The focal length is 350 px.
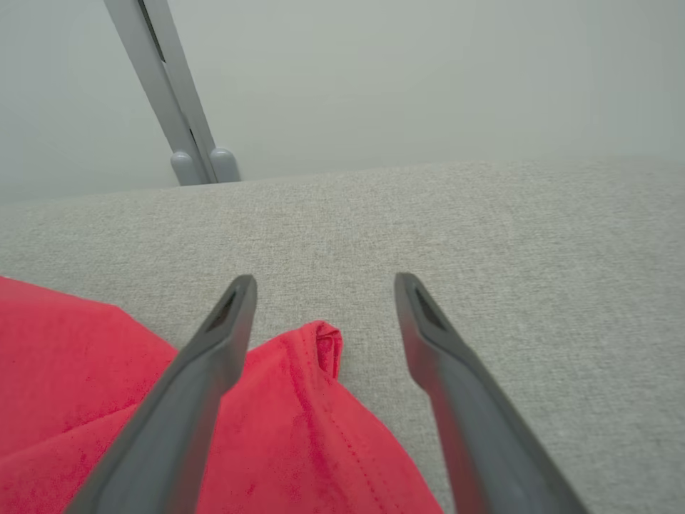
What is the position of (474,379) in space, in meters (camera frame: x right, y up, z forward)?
(0.026, -0.025, 0.074)

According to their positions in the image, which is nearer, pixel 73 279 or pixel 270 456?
pixel 270 456

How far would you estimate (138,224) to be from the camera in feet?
0.857

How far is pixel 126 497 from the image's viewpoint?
0.049m

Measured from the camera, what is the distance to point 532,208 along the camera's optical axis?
0.837ft

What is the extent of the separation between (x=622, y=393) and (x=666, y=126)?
70.3cm

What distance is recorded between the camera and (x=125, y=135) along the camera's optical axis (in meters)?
0.548

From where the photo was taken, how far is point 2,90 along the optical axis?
0.469 m

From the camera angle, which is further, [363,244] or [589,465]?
[363,244]

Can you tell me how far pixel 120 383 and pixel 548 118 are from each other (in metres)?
0.689

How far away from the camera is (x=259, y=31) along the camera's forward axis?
45.8 cm

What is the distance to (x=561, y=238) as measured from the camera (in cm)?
23.3

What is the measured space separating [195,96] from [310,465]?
54.6 centimetres

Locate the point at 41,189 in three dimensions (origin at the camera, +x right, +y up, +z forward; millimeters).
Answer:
(-564, 127, 602)

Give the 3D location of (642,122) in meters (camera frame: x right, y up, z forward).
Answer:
(0.511, 0.230, 0.623)

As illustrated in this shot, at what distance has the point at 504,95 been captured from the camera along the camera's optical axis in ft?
1.844

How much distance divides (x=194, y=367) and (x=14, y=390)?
0.122 meters

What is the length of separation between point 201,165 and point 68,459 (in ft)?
1.833

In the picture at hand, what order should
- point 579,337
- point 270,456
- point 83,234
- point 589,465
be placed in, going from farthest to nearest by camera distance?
point 83,234
point 579,337
point 589,465
point 270,456

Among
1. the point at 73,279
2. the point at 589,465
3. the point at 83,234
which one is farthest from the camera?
the point at 83,234

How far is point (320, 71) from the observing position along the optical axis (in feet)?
1.656

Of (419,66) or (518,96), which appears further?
(518,96)

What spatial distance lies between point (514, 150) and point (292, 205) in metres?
0.520
